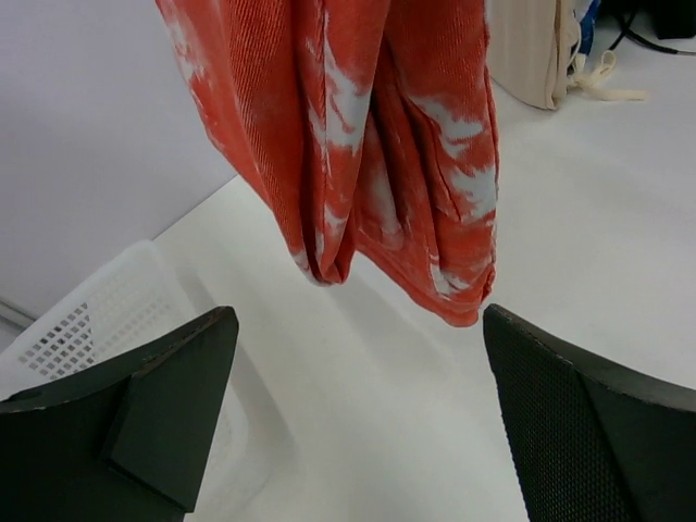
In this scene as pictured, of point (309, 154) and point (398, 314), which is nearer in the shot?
point (309, 154)

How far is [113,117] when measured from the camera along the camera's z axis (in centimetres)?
59.1

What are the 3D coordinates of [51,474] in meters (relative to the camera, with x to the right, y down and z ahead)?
(-0.046, 0.032, 0.064)

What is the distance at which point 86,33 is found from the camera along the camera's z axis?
528 mm

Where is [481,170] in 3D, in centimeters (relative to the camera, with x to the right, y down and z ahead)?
(5.2, -3.7, 17.3)

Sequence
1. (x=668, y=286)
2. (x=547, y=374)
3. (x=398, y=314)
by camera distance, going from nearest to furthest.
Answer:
(x=547, y=374) < (x=668, y=286) < (x=398, y=314)

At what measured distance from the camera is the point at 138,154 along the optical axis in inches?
24.90

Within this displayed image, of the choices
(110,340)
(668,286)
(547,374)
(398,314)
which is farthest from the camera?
(110,340)

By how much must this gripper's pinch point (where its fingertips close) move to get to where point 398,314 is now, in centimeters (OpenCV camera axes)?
(4.5, 3.5, 28.5)

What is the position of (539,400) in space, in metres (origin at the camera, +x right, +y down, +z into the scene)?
(0.045, 0.034, 0.102)

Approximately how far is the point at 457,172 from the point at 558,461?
0.115 meters

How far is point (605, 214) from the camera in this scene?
0.409 metres

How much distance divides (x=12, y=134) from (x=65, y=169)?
0.070m

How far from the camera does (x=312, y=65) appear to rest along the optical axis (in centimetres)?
13.7

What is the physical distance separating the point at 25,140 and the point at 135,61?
177 millimetres

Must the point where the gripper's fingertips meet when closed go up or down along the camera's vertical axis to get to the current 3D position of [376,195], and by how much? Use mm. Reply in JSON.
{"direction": "up", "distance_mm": 52}

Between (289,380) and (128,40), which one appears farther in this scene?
(128,40)

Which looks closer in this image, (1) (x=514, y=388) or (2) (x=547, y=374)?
(2) (x=547, y=374)

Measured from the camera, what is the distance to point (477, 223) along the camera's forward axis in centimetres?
19.9

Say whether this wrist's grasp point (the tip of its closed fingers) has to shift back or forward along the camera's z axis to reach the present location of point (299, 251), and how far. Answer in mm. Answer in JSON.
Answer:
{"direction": "forward", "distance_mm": 74}

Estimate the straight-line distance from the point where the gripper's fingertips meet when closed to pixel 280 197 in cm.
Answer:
7.0

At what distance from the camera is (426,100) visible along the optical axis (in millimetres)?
150

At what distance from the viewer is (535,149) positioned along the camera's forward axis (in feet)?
1.622

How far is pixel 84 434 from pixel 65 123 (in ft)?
2.093

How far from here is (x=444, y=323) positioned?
1.338 ft

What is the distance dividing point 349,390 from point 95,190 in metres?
0.496

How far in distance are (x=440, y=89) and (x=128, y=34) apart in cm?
57.1
